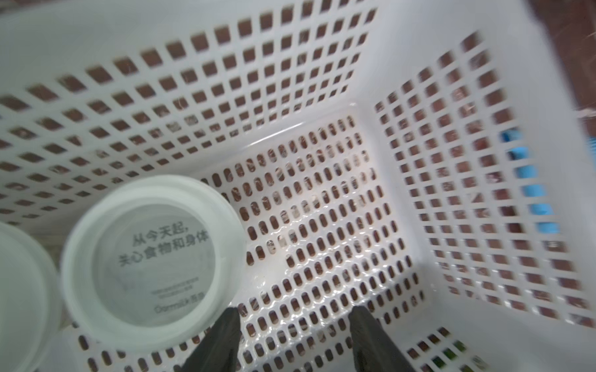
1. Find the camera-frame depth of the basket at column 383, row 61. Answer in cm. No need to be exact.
16 cm
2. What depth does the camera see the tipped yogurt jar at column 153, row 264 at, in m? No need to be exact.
0.10 m
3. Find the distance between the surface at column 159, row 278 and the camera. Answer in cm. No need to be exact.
9 cm
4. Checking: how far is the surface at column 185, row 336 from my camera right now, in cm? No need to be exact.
9 cm
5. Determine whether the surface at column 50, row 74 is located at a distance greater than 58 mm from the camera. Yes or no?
yes
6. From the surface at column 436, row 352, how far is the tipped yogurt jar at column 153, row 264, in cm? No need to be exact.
20 cm
